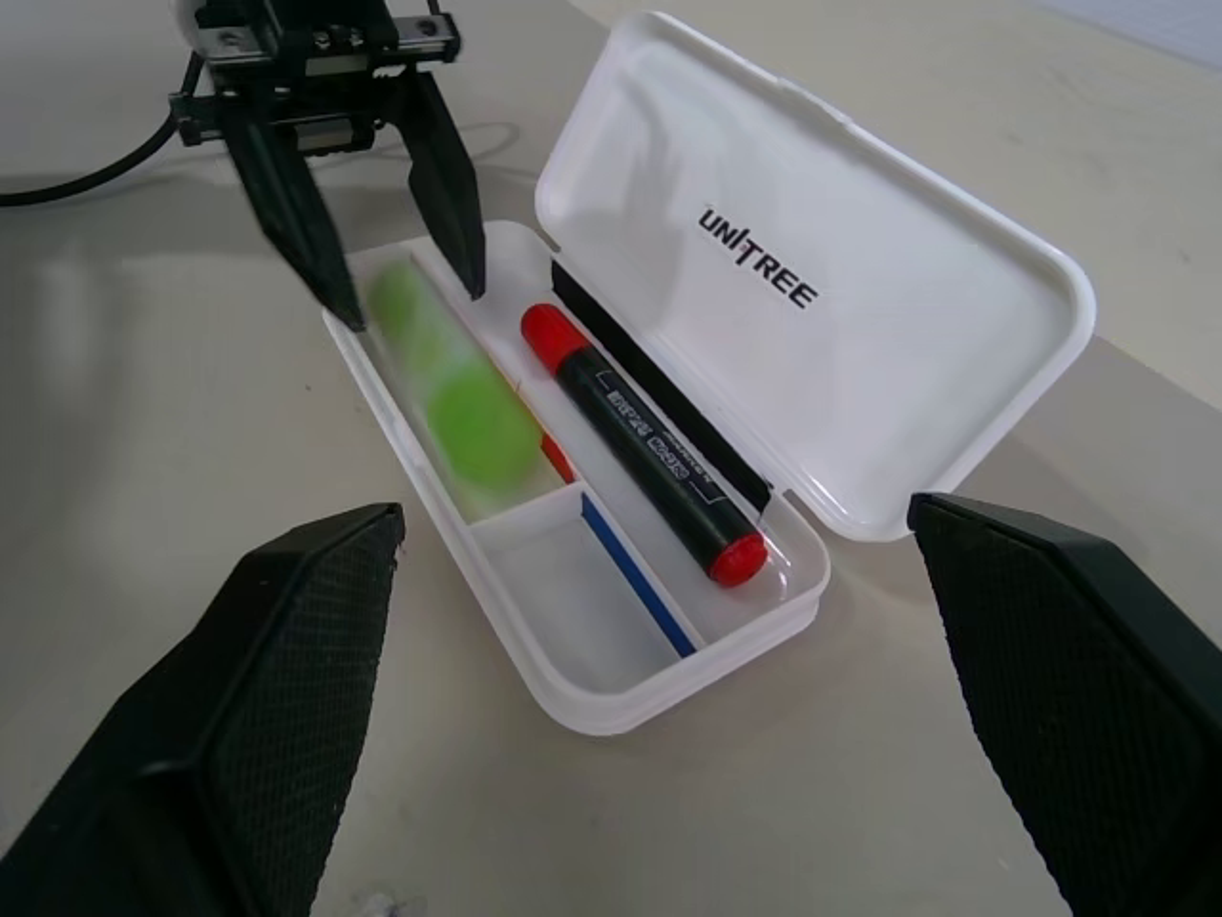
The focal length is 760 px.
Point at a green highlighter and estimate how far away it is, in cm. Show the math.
Location: (482, 425)
Opposite edges: (420, 401), (482, 354)
Size in the image = sqrt((482 - 420)^2 + (401 - 354)^2) = 78 px
Physical size: about 2.6 cm
Depth = focal length * physical size / size in the image = 760 * 2.6 / 78 = 25.3 cm
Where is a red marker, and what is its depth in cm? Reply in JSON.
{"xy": [718, 535], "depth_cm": 20.3}
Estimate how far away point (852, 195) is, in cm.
20.5
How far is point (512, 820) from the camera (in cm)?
16.9
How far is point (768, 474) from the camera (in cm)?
22.7
